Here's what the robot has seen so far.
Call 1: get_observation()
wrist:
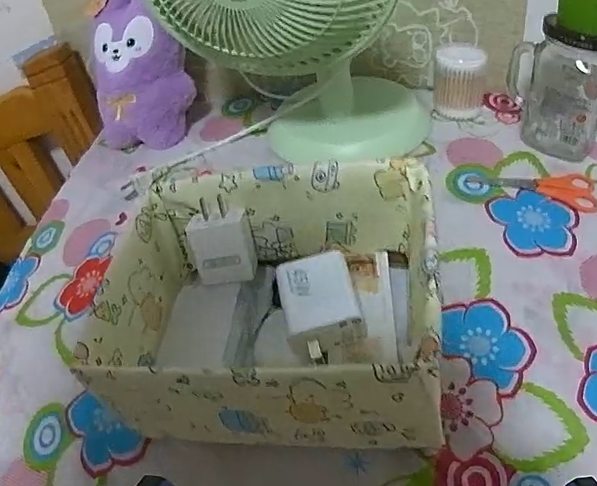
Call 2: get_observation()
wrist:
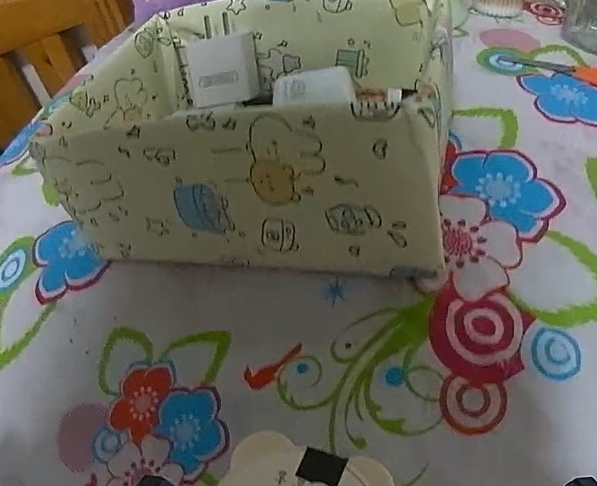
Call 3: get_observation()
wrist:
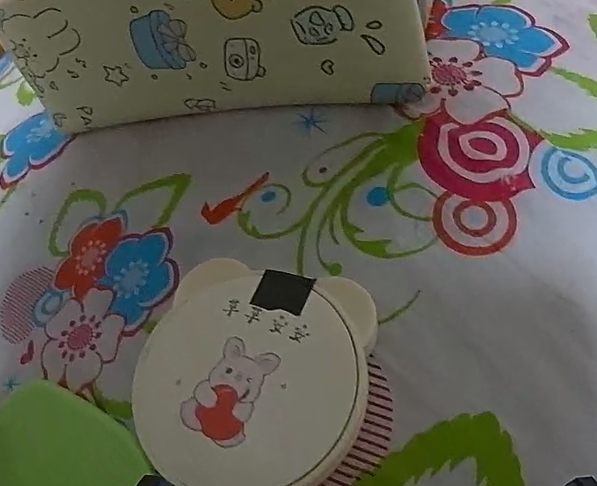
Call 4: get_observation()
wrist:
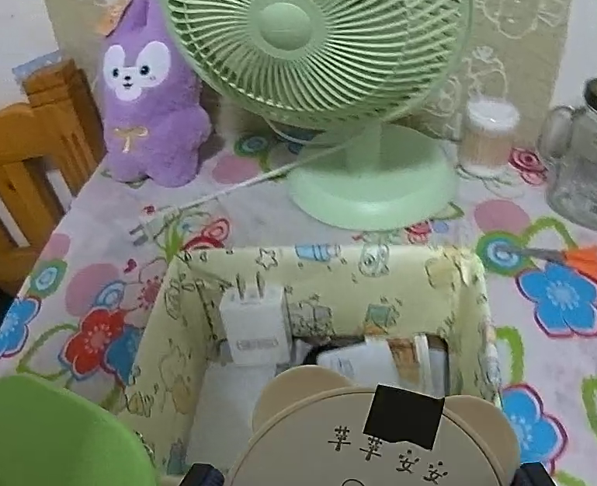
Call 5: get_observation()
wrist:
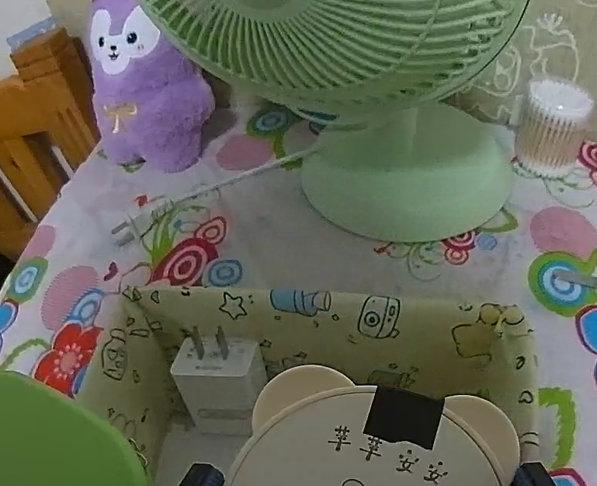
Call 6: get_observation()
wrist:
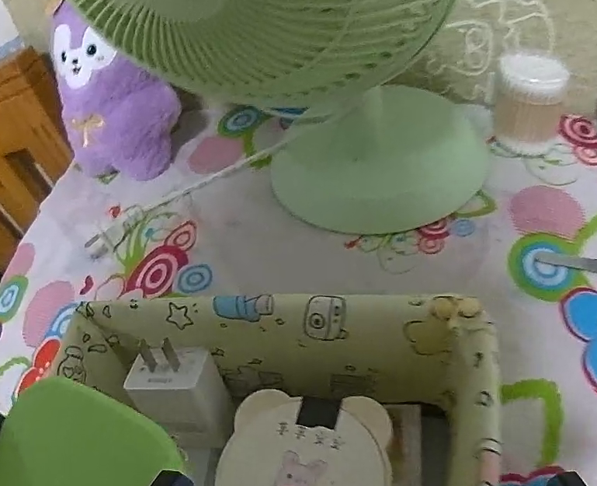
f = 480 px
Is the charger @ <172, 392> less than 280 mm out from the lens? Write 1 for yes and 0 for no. 1
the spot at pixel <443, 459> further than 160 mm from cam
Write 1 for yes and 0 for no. 1
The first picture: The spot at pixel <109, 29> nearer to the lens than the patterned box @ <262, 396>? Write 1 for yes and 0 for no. 0
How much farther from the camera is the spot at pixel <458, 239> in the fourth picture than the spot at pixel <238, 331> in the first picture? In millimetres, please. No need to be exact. 114 mm
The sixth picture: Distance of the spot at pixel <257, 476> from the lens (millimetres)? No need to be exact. around 177 mm
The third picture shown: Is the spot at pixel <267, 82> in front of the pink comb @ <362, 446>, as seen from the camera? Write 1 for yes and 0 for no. 0
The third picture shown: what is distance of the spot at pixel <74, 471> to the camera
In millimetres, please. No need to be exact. around 132 mm
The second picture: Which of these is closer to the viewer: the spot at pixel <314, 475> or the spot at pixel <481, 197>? the spot at pixel <314, 475>
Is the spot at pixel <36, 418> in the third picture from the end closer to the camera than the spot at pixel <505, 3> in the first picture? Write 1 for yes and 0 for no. 1
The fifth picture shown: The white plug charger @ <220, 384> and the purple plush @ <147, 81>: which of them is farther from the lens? the purple plush
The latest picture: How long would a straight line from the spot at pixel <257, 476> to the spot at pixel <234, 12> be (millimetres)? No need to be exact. around 192 mm
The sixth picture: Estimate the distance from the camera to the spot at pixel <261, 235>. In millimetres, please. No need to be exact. around 358 mm
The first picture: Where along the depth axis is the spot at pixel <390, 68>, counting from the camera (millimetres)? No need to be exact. around 557 mm
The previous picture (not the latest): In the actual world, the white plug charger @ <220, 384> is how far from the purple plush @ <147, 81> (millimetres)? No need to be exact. around 297 mm
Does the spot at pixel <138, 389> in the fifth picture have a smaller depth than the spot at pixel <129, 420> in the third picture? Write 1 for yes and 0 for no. 0
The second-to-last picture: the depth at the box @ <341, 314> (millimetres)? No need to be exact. around 200 mm
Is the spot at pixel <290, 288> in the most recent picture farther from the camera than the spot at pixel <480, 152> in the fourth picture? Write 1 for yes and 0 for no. 0
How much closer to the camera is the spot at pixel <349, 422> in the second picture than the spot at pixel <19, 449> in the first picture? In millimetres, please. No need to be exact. 127 mm
